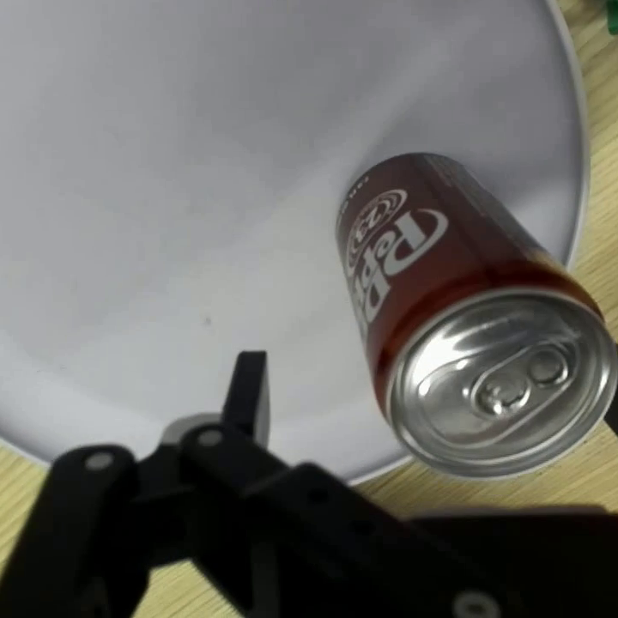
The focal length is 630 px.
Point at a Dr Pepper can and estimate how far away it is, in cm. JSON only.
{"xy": [487, 340], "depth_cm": 13.6}
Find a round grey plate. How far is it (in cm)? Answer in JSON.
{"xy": [83, 160], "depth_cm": 21.9}
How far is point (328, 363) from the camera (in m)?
0.264
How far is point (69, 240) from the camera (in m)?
0.234
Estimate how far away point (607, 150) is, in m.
0.227
